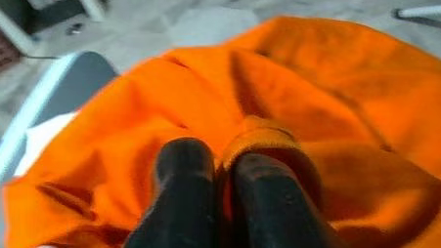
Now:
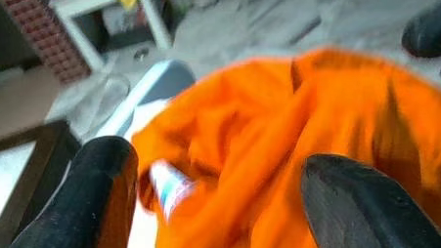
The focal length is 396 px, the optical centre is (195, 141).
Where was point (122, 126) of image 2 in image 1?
[15, 156]
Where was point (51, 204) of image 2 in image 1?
on the gripper
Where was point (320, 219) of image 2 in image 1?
on the gripper
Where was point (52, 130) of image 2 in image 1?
out of view
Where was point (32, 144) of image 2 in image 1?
out of view
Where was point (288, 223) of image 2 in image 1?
out of view
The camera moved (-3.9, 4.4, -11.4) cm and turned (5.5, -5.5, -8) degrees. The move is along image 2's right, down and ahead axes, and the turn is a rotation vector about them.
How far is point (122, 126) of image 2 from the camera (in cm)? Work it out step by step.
Same point in image 1: (15, 156)
Lens distortion: small
With the camera's turn undone = (15, 156) rotated by (-5.5, 5.5, 8) degrees = (55, 171)
Disparity in x = 55 - 122 = -67 px
Pixels from centre = 55 - 195 = -140 px
Depth = (focal length * move right - pixels from centre * move ahead) / disparity = (396 * (-3.9) - (-140) * (-11.4)) / (-67) = (-1544.4 - 1596) / (-67) = -3140.4 / (-67) = 46.9 cm
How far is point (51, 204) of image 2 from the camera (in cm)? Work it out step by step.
Same point in image 1: it moves with the camera, so can't triangulate
Depth by eye ~ 7.0 cm
